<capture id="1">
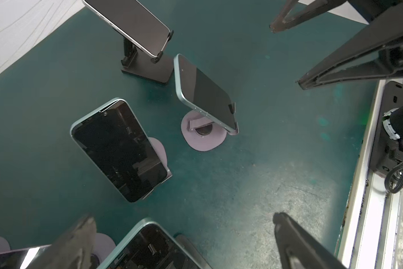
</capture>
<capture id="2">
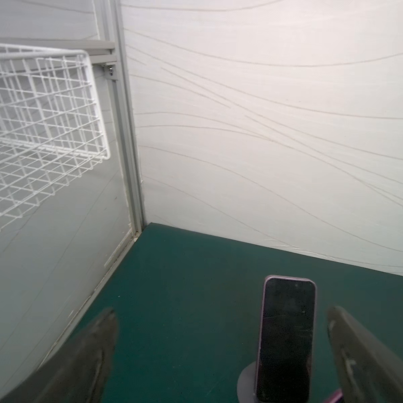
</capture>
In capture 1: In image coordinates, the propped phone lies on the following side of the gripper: left.
